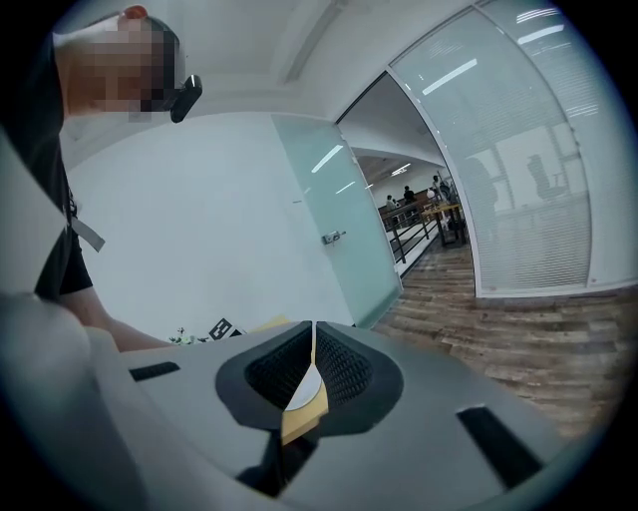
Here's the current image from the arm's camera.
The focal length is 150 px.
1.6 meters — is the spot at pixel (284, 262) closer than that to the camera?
yes
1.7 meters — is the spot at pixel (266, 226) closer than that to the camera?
yes
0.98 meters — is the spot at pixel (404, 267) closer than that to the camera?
no
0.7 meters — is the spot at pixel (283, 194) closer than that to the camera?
no
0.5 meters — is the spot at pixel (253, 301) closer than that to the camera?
no
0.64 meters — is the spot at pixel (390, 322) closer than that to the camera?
no
